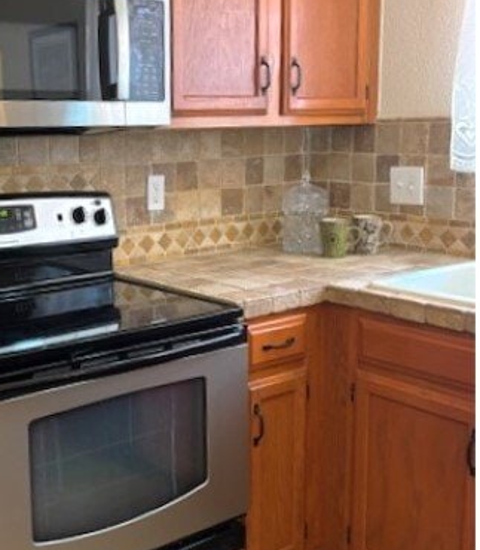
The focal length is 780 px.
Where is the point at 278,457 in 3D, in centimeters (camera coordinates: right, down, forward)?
(10, 50, 216)

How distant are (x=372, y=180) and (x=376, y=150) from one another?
103mm

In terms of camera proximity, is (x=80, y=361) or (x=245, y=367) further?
(x=245, y=367)

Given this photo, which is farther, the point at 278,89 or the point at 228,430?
the point at 278,89

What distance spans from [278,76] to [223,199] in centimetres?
48

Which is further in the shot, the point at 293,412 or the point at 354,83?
the point at 354,83

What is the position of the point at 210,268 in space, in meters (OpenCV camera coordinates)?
(-0.09, -0.02, 2.39)

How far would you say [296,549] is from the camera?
227cm

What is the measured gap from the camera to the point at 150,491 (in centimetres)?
182

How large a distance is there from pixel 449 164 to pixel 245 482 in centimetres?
120

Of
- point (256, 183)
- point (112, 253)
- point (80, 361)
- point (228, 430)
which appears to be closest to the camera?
point (80, 361)

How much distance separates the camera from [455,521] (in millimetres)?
1998

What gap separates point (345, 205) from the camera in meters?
2.86

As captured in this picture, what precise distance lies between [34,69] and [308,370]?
108 cm

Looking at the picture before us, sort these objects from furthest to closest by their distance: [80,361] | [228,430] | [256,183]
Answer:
[256,183] > [228,430] > [80,361]

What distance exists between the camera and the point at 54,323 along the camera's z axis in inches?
70.3

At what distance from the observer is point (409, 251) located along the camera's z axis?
2.66m

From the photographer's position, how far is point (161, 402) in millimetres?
1819

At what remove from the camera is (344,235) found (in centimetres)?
254

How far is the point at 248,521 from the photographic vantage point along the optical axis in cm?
213

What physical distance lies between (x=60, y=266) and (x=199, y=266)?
17.8 inches

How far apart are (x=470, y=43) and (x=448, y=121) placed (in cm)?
39

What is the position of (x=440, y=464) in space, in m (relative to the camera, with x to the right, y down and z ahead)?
(0.50, 0.47, 2.01)
